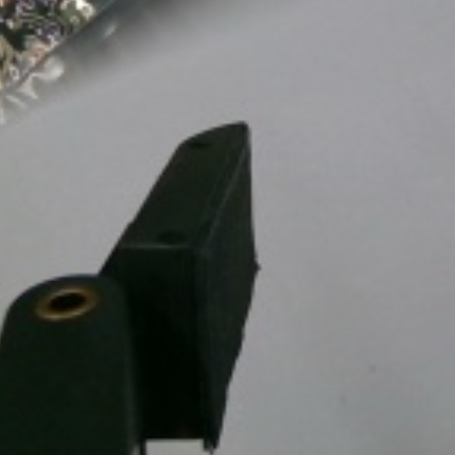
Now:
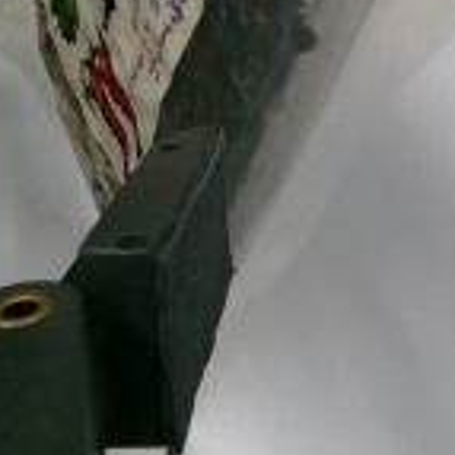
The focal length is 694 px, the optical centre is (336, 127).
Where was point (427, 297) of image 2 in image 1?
[179, 53]
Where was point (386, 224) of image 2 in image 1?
[147, 7]
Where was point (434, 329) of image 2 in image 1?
[183, 73]
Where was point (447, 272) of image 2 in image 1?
[197, 35]
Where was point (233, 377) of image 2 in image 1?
[8, 121]
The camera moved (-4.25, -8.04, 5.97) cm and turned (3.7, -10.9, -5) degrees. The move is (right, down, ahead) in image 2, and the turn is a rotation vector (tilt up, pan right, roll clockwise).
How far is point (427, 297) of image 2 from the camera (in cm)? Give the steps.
Match in image 1: (179, 53)
Lens distortion: small
With the camera's turn undone = (179, 53) rotated by (-3.7, 10.9, 5) degrees = (319, 92)
Parallax in y = 92 − 297 = -205 px
Pixels from centre = 92 − 127 = -35 px
Depth = (focal length × move down − pixels from centre × move ahead) / parallax = (694 × (-8.04) − (-35) × 5.97) / (-205) = (-5579.76 − (-208.95)) / (-205) = -5370.81 / (-205) = 26.2 cm
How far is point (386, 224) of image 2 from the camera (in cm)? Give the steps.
Match in image 1: (147, 7)
Lens distortion: small
With the camera's turn undone = (147, 7) rotated by (-3.7, 10.9, 5) degrees = (293, 46)
Parallax in y = 46 − 224 = -178 px
Pixels from centre = 46 − 127 = -81 px
Depth = (focal length × move down − pixels from centre × move ahead) / parallax = (694 × (-8.04) − (-81) × 5.97) / (-178) = (-5579.76 − (-483.57)) / (-178) = -5096.19 / (-178) = 28.6 cm
